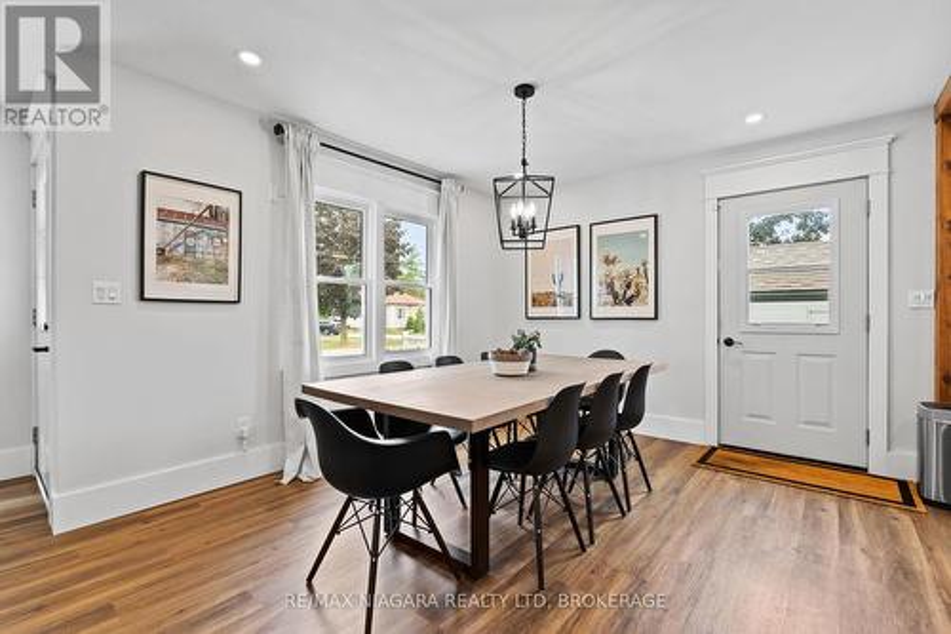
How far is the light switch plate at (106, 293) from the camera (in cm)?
254.9
